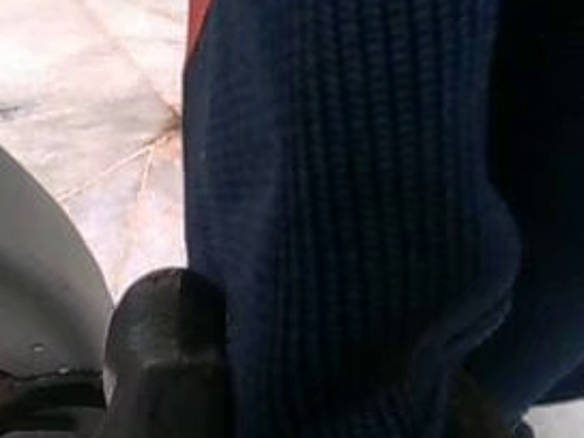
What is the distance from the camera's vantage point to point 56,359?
0.359 meters

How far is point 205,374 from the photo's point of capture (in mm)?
67

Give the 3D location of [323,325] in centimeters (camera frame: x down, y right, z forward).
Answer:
(0.7, 0.2, 5.9)

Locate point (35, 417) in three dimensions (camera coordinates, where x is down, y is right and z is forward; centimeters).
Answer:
(9.0, -11.6, 37.3)

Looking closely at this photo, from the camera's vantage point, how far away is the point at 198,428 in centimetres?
6.2

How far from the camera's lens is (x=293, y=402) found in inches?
2.35

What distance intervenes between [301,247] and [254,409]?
0.48 inches

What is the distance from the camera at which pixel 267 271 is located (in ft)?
0.198

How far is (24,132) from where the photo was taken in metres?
0.934

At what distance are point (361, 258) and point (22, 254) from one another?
265 mm

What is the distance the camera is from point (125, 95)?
3.135 feet

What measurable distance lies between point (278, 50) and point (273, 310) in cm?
1.8

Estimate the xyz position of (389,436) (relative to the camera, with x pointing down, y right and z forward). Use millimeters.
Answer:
(15, 6, 59)

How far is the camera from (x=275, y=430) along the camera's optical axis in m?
0.060

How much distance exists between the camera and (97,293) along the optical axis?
0.362 metres
